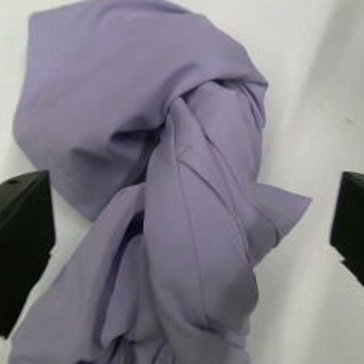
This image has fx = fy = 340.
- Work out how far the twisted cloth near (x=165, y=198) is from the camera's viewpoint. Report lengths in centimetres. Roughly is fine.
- 12 centimetres.
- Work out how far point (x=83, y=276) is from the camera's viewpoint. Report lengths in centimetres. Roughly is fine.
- 13 centimetres.
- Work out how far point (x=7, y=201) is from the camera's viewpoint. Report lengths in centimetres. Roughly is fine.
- 8 centimetres.
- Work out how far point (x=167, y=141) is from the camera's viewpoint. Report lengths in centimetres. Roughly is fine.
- 13 centimetres.
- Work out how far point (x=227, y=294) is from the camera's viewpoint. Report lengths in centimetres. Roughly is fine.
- 11 centimetres.
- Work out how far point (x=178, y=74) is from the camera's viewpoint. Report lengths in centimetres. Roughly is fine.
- 15 centimetres.
